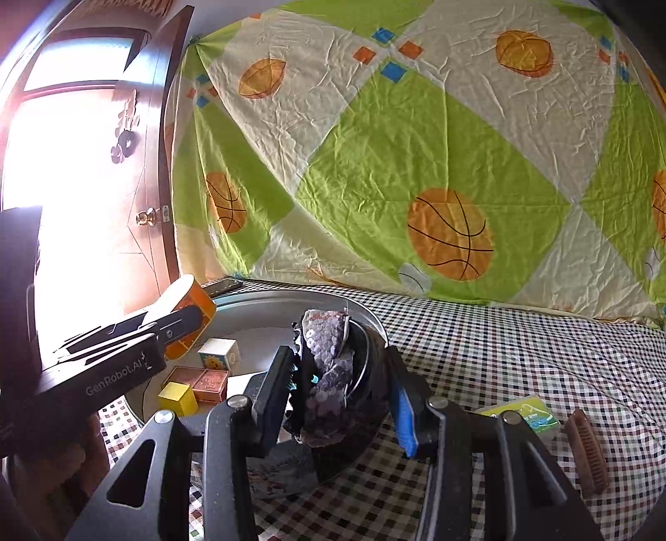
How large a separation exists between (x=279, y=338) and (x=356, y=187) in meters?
0.292

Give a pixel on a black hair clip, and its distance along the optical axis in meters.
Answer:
(333, 375), 0.101 meters

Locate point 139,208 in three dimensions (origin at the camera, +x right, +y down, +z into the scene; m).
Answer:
(-0.729, -0.291, 0.709)

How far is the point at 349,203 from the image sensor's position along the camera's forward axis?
454 millimetres

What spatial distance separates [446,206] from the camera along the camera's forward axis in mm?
382

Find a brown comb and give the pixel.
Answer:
(587,452)

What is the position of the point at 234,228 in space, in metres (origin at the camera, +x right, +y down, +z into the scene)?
(-0.247, -0.142, 0.580)

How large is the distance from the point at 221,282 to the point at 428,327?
0.501 m

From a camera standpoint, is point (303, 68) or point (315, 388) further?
point (303, 68)

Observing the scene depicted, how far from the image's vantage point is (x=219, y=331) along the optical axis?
336 millimetres

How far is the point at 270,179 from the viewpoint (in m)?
0.522

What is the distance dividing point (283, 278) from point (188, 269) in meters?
0.344

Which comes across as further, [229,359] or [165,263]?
[165,263]

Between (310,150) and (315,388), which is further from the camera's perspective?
(310,150)

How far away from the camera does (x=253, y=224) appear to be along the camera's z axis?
56.7cm

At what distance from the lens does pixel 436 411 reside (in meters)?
0.070

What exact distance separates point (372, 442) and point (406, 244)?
0.339m

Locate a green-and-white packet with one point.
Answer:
(529, 414)

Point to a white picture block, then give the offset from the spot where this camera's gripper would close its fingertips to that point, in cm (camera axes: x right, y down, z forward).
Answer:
[219, 353], offset (-12.6, 3.5, 12.1)

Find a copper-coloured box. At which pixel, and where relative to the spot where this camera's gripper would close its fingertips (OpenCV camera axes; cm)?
(200, 381), offset (-13.9, 6.0, 9.1)

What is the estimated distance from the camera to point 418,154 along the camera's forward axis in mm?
370

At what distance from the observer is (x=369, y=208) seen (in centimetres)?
44.0

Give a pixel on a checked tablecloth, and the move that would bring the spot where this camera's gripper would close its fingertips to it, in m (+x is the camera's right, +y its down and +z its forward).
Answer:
(520, 354), offset (0.248, 0.055, 0.141)
